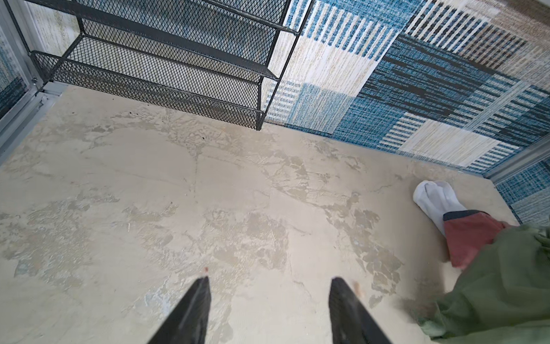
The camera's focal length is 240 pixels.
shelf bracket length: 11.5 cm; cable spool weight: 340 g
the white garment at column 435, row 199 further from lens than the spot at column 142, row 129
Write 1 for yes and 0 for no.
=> 1
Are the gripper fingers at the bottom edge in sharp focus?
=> No, they look dark and blurry.
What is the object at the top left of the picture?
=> It is a black metal mesh rack or basket.
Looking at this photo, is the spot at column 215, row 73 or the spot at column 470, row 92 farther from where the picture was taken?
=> The spot at column 470, row 92
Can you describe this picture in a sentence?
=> Two dark gripper fingers reach over a worn beige surface with crumpled cloth items on the right, a black mesh rack at the top left and a blue-and-white woven textile behind.
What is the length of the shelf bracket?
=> The shelf bracket is 11.5 cm long.
